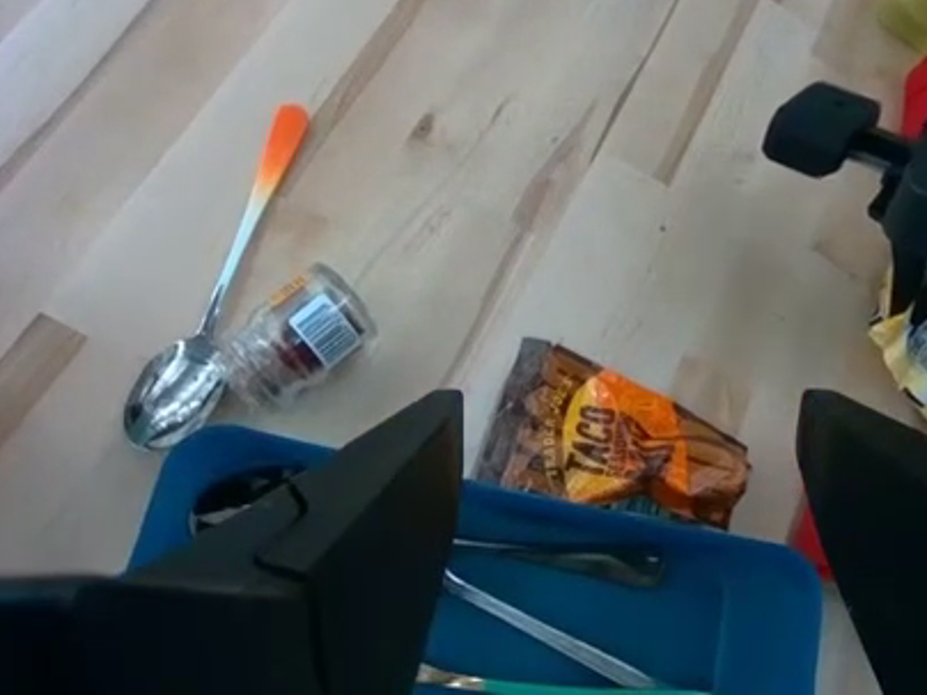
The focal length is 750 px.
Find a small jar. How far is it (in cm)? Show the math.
Location: (313, 326)
Endpoints: (235, 391), (352, 291)
Size in pixels = sqrt((352 - 235)**2 + (391 - 291)**2) = 154 px
Real size ~ 6.0 cm
Depth = focal length * real size / size in pixels = 750 * 6.0 / 154 = 29.2 cm
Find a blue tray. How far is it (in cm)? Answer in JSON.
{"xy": [714, 629], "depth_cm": 34.7}
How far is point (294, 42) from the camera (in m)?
0.372
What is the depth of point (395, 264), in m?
0.355
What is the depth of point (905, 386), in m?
0.396
